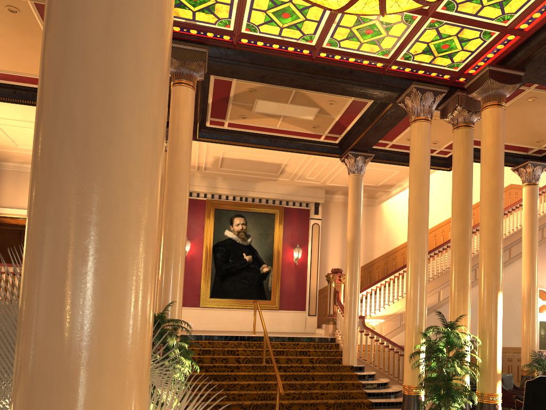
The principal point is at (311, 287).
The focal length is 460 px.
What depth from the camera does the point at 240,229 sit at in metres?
15.1

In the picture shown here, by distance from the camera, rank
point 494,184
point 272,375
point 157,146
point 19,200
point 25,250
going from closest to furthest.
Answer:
point 25,250, point 157,146, point 494,184, point 272,375, point 19,200

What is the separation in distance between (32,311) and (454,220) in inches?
300

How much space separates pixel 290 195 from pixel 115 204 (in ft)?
46.7

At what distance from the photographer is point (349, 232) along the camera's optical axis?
35.6 feet

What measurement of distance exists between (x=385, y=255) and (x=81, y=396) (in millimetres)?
15776

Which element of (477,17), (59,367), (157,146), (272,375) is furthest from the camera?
(272,375)

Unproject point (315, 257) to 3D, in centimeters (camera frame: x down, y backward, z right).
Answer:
(-103, -1555, 20)

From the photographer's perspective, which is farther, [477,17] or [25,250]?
[477,17]

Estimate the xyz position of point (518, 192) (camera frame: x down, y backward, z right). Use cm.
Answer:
(-370, -1813, 812)

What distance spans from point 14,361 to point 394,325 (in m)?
11.6

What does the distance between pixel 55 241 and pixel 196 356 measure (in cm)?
910

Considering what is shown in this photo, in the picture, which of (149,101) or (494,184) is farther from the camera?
(494,184)

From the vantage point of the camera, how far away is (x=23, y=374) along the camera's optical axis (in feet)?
3.88

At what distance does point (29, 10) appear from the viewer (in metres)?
6.60

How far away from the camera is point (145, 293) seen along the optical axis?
4.30 ft

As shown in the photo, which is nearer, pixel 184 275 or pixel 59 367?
pixel 59 367

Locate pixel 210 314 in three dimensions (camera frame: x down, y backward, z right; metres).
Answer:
(0.85, -14.67, -3.13)

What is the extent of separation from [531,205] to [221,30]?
8.15 meters

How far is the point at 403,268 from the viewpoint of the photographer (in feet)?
41.0

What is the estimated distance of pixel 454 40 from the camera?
6982 millimetres

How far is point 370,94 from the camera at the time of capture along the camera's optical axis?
8102 mm

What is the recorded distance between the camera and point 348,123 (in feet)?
32.9
